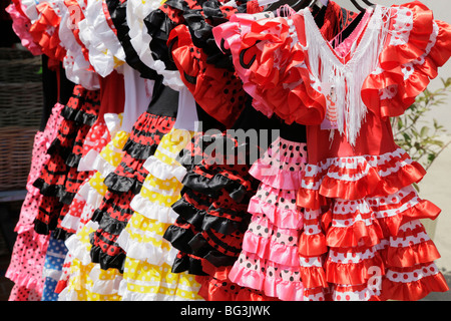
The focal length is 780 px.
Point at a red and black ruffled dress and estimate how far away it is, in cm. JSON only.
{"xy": [215, 207], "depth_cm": 151.4}
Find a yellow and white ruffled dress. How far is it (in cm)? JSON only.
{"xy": [154, 227], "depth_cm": 168.3}
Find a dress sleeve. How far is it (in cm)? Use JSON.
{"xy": [273, 66], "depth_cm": 133.3}
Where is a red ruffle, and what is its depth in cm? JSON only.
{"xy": [360, 185], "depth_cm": 141.4}
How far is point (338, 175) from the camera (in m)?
1.416
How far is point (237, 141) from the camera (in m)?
1.509
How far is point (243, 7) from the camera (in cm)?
148.2
